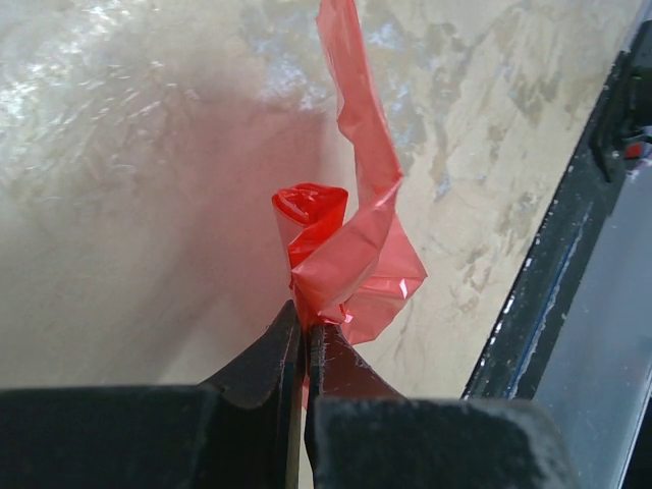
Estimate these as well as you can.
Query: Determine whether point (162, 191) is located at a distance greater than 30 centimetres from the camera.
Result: No.
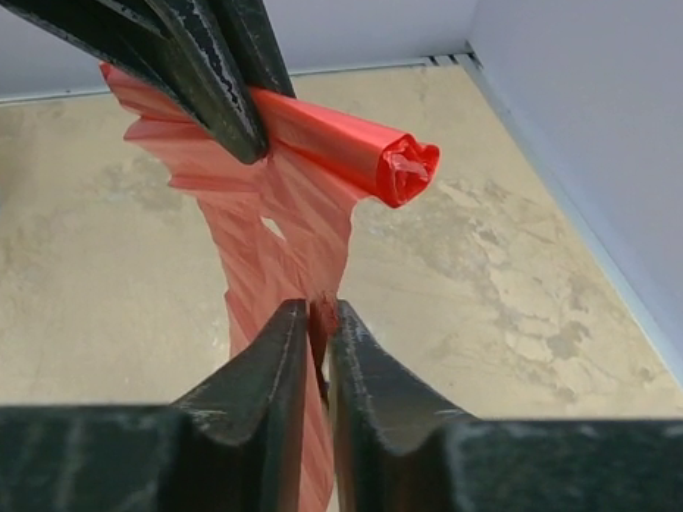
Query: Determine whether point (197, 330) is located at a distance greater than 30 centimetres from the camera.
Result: Yes.
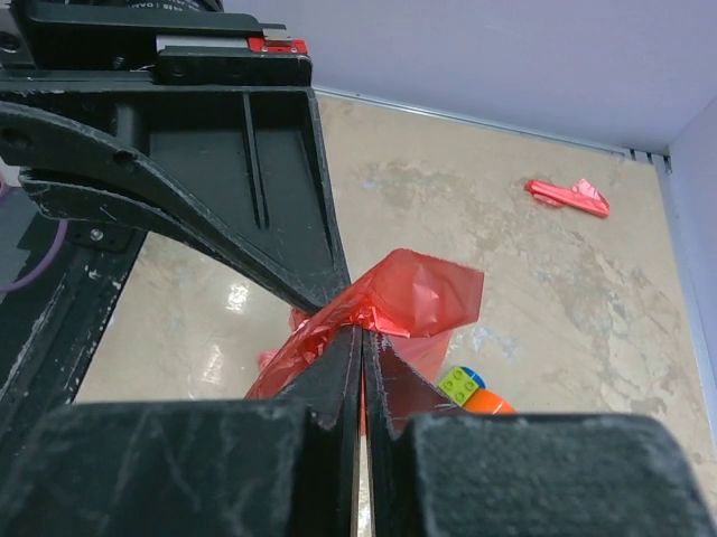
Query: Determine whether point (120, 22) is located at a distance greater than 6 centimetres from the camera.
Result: Yes.
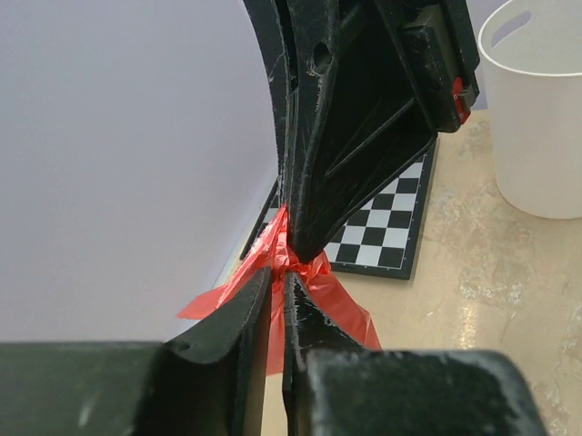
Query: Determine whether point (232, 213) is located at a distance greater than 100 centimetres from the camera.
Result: No.
